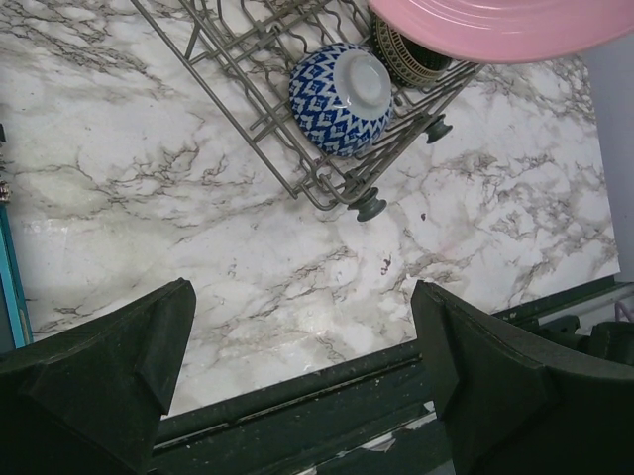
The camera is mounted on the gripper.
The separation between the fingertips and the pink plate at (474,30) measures 16.3 centimeters.
